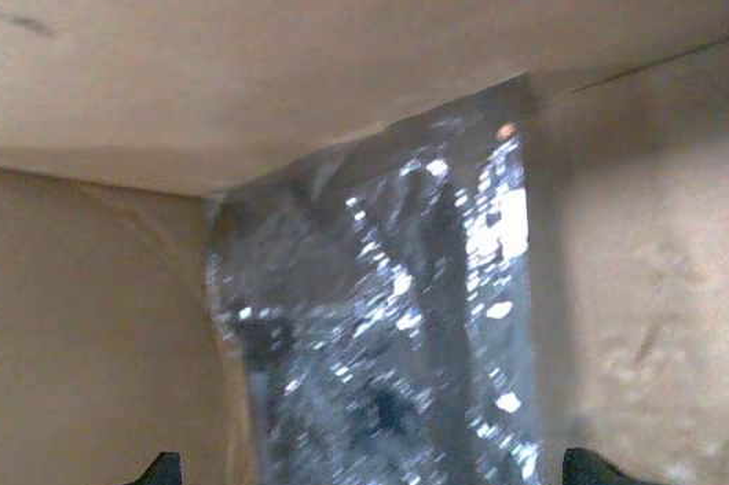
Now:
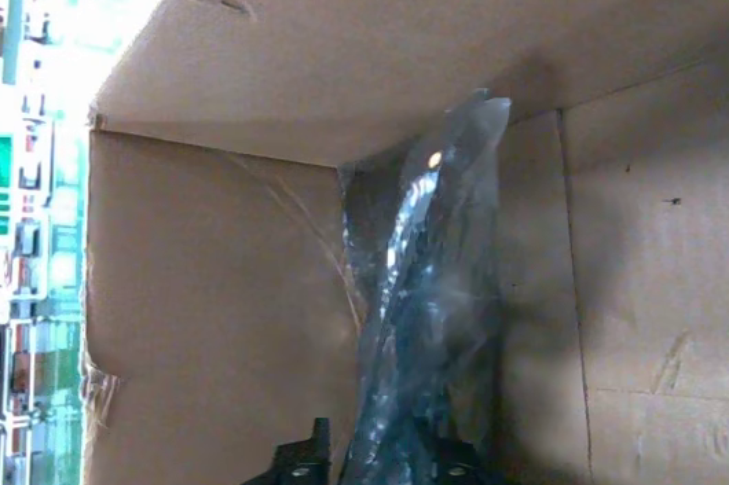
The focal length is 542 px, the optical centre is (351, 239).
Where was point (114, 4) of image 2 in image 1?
hidden
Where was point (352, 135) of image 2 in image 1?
[208, 166]
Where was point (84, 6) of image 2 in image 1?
out of view
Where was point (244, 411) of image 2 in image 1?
[86, 463]
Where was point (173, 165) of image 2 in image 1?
[7, 195]
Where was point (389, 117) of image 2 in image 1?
[242, 148]
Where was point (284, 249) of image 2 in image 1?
[139, 284]
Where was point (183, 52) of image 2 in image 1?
out of view
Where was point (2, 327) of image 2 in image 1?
out of view
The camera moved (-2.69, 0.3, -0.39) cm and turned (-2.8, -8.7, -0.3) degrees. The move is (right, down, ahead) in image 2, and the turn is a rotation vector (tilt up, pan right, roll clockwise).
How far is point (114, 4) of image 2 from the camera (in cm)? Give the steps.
In image 1: hidden, so can't triangulate
Estimated depth ~ 405.3 cm
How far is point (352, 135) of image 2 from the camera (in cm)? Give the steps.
In image 1: (208, 166)
Lens distortion: small
Corrected for the turn = (208, 166) rotated by (2.8, 8.7, 0.3) degrees = (293, 141)
Parallax in x = 293 - 352 = -59 px
Pixels from centre = 293 - 351 = -58 px
Depth = (focal length * move right - pixels from centre * move ahead) / parallax = (542 * (-2.69) - (-58) * (-0.39)) / (-59) = (-1457.98 - 22.62) / (-59) = -1480.6 / (-59) = 25.1 cm
